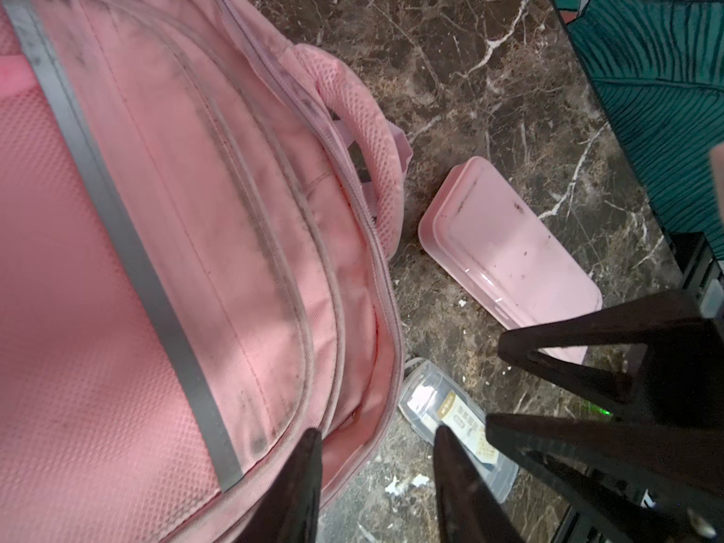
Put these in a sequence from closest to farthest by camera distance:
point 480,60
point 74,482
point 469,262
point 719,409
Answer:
point 719,409
point 74,482
point 469,262
point 480,60

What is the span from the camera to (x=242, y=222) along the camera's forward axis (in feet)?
0.508

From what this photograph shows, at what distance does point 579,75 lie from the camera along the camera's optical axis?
0.367 meters

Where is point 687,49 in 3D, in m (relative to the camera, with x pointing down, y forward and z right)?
(-0.246, 0.352, 0.387)

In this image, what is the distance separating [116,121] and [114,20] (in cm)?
4.1

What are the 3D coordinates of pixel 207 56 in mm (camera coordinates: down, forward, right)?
(-97, 153, -74)

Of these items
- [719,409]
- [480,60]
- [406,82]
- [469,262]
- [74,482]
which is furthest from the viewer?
[480,60]

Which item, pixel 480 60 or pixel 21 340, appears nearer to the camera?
pixel 21 340

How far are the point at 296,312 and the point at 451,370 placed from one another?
17.2cm

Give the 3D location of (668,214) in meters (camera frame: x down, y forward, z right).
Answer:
(-0.083, 0.473, 0.480)

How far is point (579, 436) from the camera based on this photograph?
0.107m

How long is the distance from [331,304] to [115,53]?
0.140 metres

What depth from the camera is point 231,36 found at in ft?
0.535

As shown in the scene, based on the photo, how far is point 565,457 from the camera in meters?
0.111

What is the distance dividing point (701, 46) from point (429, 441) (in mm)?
509

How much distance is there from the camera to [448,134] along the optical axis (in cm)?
28.7

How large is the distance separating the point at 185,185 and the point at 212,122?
0.100 feet

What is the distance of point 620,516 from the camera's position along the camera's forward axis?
116mm

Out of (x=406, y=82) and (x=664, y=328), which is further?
(x=406, y=82)

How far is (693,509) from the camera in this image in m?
0.086

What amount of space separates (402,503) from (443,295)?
0.156 meters

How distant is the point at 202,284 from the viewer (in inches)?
5.70

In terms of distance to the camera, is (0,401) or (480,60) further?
(480,60)
